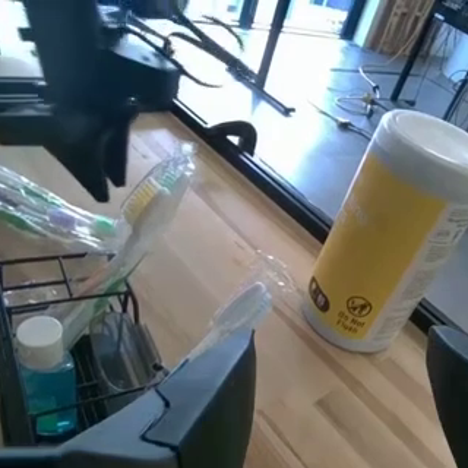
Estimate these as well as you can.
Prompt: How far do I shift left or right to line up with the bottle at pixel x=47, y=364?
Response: 15.2 cm left

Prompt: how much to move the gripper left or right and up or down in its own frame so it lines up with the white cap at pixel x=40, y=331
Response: 15.3 cm left / 6.7 cm down

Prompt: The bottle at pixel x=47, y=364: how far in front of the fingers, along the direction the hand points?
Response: about 12.4 cm

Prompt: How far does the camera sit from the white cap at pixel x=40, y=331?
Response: about 25.2 cm

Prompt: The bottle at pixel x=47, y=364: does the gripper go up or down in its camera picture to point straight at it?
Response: down

